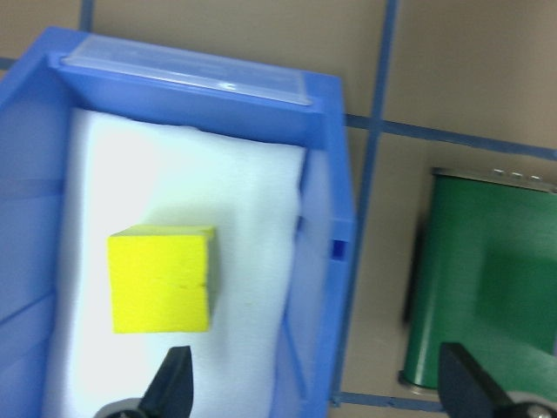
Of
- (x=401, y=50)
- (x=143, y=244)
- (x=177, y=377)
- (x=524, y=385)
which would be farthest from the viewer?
(x=401, y=50)

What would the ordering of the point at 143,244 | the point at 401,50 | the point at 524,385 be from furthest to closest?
the point at 401,50
the point at 524,385
the point at 143,244

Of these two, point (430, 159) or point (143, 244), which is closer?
point (143, 244)

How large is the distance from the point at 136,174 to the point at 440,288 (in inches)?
9.14

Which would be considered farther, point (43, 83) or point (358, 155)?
point (358, 155)

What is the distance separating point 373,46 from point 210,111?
0.150 metres

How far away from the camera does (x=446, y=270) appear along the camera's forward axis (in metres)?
0.280

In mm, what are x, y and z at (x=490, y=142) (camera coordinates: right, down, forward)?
(178, -57, 343)

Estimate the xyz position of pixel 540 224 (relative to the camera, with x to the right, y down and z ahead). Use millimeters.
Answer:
(182, 10, 283)

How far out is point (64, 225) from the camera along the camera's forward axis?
0.294 metres

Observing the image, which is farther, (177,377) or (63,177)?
(63,177)

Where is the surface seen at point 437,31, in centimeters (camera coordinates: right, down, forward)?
(12.8, -14.6, 33.2)

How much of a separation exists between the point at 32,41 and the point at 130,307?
0.228 m

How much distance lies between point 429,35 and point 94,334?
354 mm

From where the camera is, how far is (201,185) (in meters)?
0.299

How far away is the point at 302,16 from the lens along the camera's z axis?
1.060ft

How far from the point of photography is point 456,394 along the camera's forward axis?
12.6cm

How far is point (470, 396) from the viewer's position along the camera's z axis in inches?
4.57

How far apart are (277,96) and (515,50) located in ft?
0.722

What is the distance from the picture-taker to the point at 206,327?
0.791ft

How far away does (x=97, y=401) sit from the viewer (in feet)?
0.992

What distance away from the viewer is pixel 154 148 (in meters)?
0.294

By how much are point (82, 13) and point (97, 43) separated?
2.06 inches
